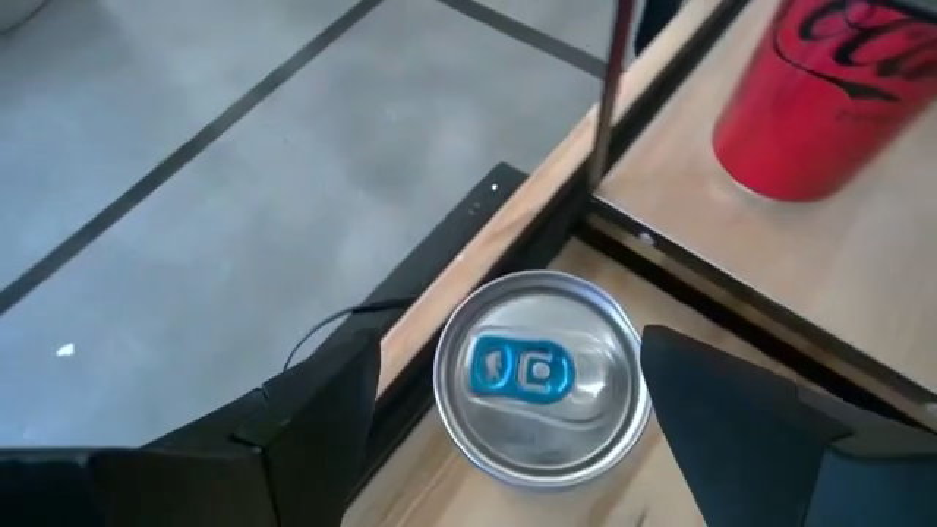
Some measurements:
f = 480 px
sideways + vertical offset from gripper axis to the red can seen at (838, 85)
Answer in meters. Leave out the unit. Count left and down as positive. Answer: -0.120, -0.059
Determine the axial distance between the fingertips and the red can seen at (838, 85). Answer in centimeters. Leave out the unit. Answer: 8.3
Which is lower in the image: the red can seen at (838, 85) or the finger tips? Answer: the finger tips
